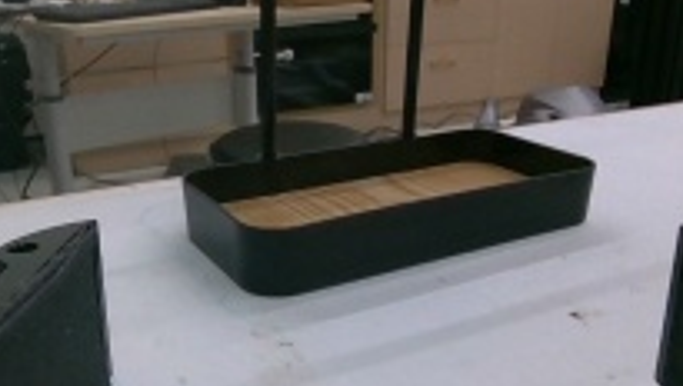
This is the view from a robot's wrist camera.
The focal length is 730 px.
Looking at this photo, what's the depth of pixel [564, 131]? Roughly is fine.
roughly 0.6m

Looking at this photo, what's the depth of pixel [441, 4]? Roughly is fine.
roughly 3.1m

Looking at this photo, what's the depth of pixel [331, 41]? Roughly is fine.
roughly 3.0m

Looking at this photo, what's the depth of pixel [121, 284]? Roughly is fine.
roughly 0.3m

